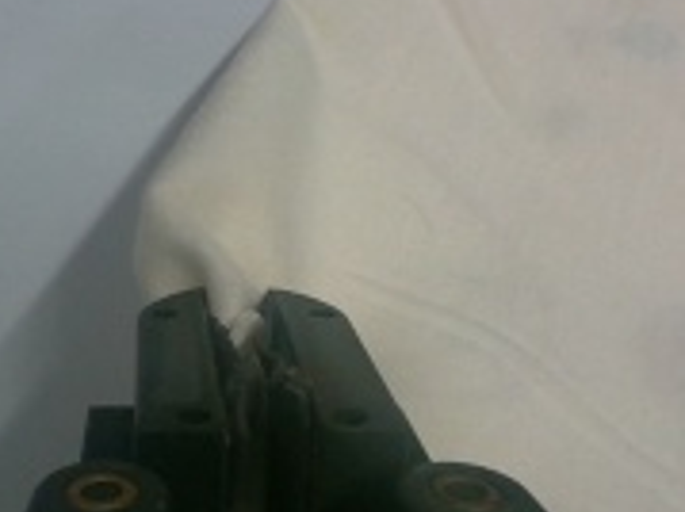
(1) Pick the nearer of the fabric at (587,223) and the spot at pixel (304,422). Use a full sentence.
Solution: Measured from the camera, the closer of the fabric at (587,223) and the spot at pixel (304,422) is the spot at pixel (304,422).
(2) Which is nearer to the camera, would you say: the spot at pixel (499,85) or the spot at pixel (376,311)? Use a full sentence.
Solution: Of the spot at pixel (499,85) and the spot at pixel (376,311), the lower depth value goes to the spot at pixel (376,311).
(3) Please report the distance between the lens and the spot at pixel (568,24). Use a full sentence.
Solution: From the lens, the spot at pixel (568,24) is about 20.3 centimeters away.
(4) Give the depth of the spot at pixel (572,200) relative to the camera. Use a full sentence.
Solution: The range from the camera to the spot at pixel (572,200) is 17.9 centimeters.
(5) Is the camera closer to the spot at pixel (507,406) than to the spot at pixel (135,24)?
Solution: Yes.
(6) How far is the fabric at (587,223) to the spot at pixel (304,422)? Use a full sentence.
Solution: A string stretched from the fabric at (587,223) to the spot at pixel (304,422) would measure 10.9 centimeters.
